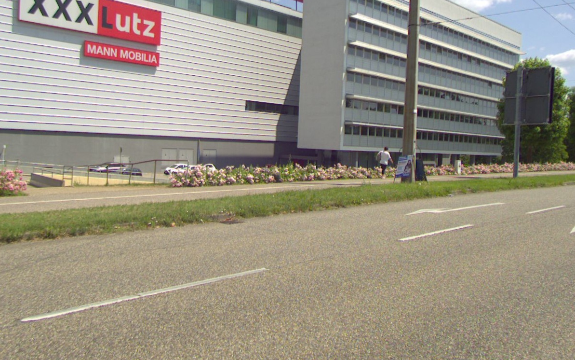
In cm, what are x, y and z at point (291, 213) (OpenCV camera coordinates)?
(6, 72, 1120)

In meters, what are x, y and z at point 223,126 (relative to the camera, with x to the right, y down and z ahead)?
(-9.51, -7.59, 70.45)

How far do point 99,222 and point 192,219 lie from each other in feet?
6.24

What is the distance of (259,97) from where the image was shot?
7508cm

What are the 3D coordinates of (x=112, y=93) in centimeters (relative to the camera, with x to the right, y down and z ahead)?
(-2188, -1032, 5708)

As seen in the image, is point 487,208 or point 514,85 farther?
point 514,85

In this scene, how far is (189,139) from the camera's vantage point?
218 feet

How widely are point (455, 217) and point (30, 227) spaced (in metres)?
8.87

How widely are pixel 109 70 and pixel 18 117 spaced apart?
40.7 feet

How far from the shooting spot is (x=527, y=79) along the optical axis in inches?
1016

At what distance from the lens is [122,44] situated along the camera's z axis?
189 ft

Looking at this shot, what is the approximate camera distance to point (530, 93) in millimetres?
25599

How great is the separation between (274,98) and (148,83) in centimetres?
2317

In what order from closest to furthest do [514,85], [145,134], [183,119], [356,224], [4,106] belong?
[356,224] → [514,85] → [4,106] → [145,134] → [183,119]

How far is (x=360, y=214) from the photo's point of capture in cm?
1141

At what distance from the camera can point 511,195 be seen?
56.4 feet

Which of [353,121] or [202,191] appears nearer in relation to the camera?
[202,191]

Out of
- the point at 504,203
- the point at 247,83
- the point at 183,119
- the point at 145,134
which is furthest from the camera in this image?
the point at 247,83

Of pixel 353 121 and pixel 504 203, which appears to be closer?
pixel 504 203

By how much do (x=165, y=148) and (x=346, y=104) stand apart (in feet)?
81.7

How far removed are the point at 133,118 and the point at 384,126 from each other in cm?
3517

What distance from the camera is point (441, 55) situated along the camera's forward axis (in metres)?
80.7

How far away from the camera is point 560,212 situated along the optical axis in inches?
499
